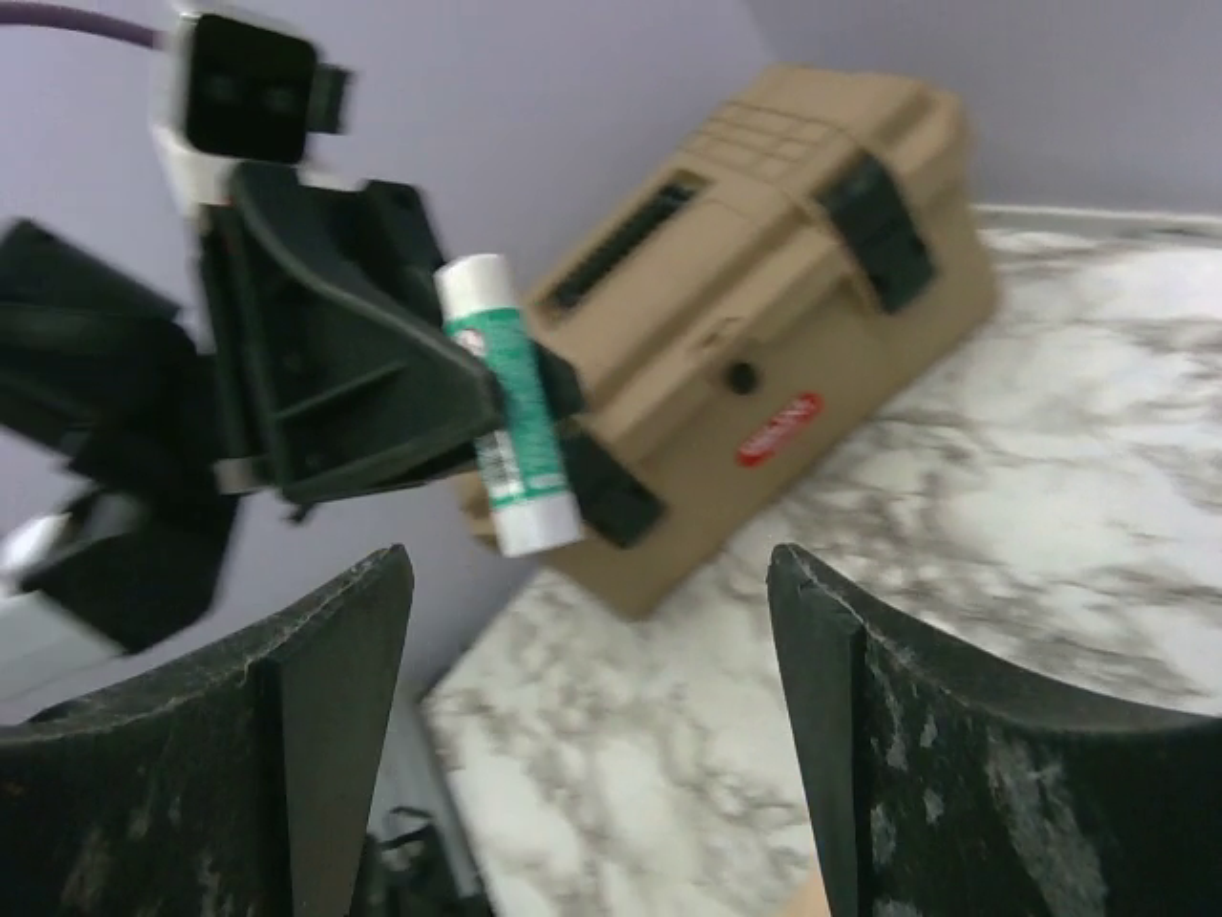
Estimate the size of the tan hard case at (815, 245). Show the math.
Actual size: about 32.4 cm
Opposite edges: (592, 440), (963, 116)
Size in pixels = sqrt((963 - 592)^2 + (440 - 116)^2) = 493 px
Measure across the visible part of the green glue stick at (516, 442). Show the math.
Actual size: about 7.5 cm
Opposite edges: (469, 256), (544, 550)
Size in pixels = sqrt((544 - 469)^2 + (550 - 256)^2) = 303 px
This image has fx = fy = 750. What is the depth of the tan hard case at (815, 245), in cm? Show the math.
Distance = focal length * actual size / size in pixels = 750 * 32.4 / 493 = 49.3 cm
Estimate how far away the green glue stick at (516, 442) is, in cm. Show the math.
Distance = focal length * actual size / size in pixels = 750 * 7.5 / 303 = 18.6 cm
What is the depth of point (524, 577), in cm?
84.0
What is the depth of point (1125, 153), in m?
0.550
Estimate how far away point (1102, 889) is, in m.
0.052
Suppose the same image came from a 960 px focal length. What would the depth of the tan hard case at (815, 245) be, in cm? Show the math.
Distance = focal length * actual size / size in pixels = 960 * 32.4 / 493 = 63.1 cm
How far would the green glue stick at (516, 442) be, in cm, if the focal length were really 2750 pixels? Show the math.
Distance = focal length * actual size / size in pixels = 2750 * 7.5 / 303 = 68.1 cm
